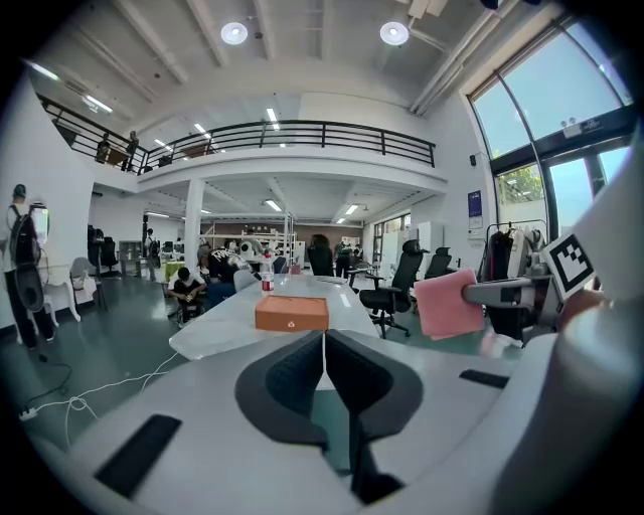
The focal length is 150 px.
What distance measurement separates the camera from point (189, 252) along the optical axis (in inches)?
99.44

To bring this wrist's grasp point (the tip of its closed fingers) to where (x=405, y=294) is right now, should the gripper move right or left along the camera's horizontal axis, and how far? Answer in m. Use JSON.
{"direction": "right", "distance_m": 0.875}

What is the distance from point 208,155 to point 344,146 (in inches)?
110.00

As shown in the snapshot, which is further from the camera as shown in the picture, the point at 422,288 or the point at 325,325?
the point at 325,325

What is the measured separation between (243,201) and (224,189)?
115.9 cm

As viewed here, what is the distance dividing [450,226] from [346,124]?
10.145 ft

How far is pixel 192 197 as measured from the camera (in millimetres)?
2449

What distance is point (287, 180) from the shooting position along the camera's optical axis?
3465mm

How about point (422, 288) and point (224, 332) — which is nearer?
point (422, 288)

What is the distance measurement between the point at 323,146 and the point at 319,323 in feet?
10.743

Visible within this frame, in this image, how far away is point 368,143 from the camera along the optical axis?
2709 millimetres

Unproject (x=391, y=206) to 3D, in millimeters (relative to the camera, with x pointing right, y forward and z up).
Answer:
(2396, 4778, 1718)

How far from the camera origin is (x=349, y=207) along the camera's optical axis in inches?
176.36

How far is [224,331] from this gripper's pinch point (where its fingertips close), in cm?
47.8

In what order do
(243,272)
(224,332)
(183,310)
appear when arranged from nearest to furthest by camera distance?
(224,332) < (243,272) < (183,310)

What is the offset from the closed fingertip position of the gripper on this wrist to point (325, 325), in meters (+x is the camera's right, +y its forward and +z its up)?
(0.005, 0.353, -0.166)

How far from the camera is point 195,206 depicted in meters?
2.508

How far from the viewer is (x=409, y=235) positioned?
3.470 m

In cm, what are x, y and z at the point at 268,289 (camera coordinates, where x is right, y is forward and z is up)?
(-27.7, 75.8, -16.8)

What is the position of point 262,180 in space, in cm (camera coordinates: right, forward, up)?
(-146.7, 339.3, 189.4)

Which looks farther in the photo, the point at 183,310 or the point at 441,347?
the point at 183,310

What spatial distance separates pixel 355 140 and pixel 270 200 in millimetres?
2672

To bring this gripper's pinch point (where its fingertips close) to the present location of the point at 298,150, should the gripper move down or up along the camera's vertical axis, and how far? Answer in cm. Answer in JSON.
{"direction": "up", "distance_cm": 198.8}

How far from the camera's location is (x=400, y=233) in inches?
150.46

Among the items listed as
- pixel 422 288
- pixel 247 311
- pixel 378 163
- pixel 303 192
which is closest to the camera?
pixel 422 288

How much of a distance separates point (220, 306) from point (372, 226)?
5714 mm

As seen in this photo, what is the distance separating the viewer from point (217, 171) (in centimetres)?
244.4
